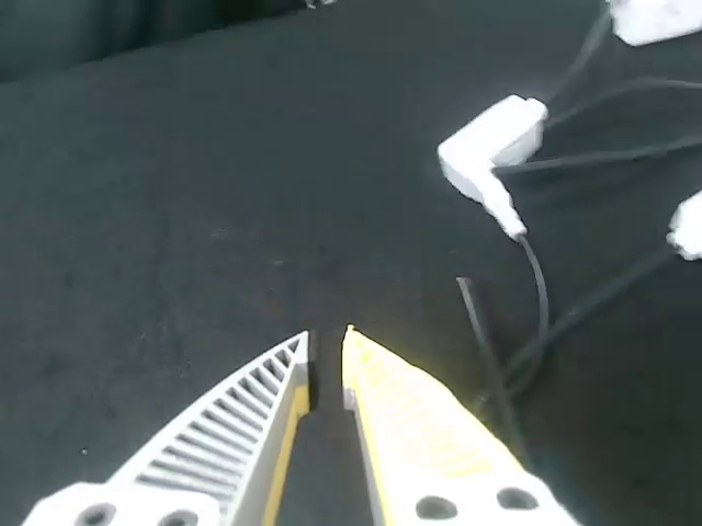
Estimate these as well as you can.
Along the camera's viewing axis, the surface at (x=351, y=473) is 7.7 inches out.
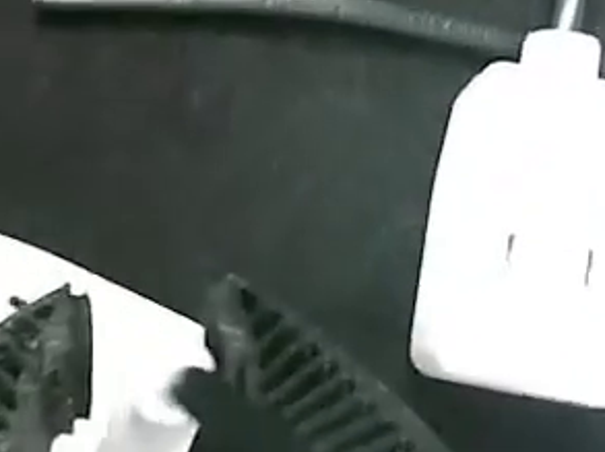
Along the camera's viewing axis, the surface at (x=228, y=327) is 4.8 inches out.
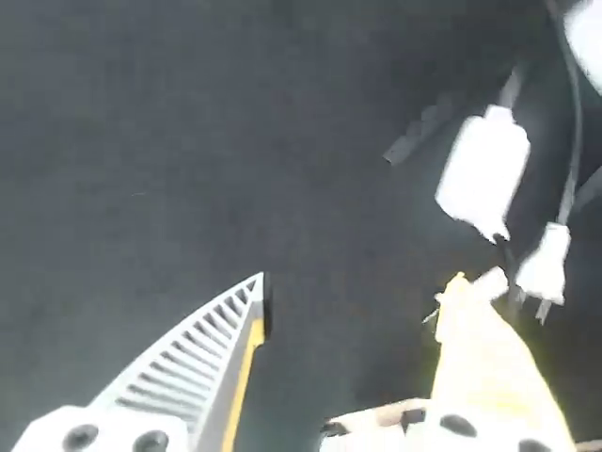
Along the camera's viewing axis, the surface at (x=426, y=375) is 10.3 inches out.
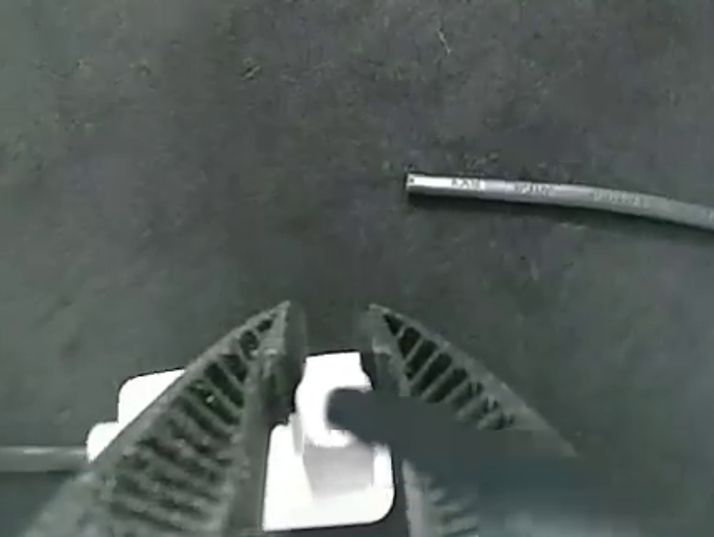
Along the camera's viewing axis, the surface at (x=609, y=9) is 6.6 inches out.
